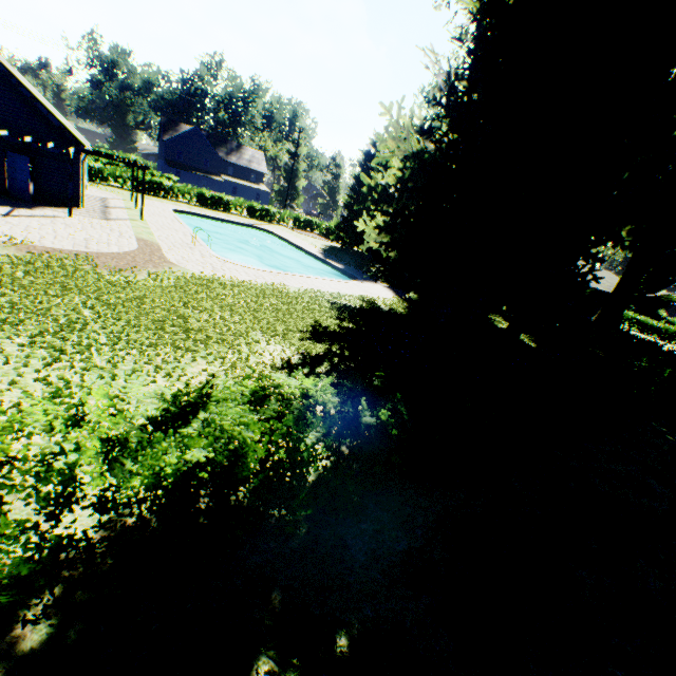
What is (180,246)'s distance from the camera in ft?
58.7

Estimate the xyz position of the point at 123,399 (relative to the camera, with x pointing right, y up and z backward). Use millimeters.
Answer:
(-3724, -1070, -5855)

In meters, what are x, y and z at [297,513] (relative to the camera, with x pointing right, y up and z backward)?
(-0.54, -2.33, -4.48)

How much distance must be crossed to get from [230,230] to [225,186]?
4021 centimetres

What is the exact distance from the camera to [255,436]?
3.47 m

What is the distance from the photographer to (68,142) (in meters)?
18.4

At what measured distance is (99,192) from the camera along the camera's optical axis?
28156 mm

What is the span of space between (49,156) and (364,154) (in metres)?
26.9

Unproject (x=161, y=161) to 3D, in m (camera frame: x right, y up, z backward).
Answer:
(-36.31, 36.31, -69.38)

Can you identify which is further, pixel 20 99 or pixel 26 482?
pixel 20 99

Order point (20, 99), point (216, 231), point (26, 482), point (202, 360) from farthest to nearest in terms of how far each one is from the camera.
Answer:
point (216, 231) > point (20, 99) > point (202, 360) > point (26, 482)

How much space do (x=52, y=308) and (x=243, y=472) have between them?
7.81 m

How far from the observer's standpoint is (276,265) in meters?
33.8

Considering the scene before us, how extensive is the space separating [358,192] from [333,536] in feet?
121

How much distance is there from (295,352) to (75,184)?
19.2 meters

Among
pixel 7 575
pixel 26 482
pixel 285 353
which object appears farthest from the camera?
pixel 285 353

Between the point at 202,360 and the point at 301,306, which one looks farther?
the point at 301,306

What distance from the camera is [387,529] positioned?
193 inches

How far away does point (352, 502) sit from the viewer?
16.1ft

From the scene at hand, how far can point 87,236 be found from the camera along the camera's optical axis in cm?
1496

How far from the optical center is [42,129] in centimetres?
1773

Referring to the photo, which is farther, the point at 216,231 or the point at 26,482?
the point at 216,231

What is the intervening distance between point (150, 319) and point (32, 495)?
23.1 feet
